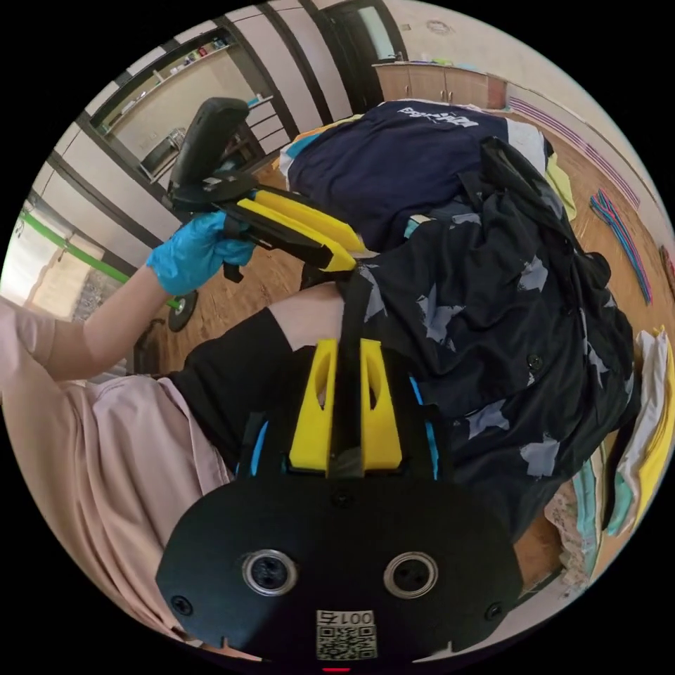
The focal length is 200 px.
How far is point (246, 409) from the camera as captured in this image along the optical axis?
15.4 cm

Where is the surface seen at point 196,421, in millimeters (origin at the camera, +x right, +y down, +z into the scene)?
(-120, 66, 133)

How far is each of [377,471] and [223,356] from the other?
0.560 feet

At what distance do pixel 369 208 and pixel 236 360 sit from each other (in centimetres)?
30.5

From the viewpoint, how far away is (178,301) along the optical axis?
126.5 cm

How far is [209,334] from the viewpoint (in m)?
1.075

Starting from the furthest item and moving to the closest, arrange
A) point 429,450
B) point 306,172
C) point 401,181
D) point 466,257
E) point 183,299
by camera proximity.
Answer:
point 183,299 → point 306,172 → point 401,181 → point 466,257 → point 429,450

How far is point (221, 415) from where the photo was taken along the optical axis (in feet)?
0.484

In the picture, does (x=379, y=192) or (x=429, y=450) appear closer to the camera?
(x=429, y=450)

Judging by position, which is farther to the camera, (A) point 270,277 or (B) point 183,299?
(B) point 183,299

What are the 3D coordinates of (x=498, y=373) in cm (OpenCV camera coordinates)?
(15.4, 2.9, 15.2)

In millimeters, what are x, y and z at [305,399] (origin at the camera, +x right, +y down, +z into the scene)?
(-14, 23, 79)

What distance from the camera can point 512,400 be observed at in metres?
0.141

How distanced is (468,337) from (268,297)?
986 millimetres

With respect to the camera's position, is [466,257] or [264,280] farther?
[264,280]

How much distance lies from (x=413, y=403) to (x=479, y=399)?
0.445ft

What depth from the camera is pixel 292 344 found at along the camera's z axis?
0.177 metres

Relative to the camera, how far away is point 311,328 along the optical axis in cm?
18.2

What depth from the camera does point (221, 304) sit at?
110.7 cm

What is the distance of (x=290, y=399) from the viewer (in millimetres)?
79

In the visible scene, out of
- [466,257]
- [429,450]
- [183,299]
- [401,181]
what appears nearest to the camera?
[429,450]

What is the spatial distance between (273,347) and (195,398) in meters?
0.088

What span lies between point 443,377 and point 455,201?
0.904 ft
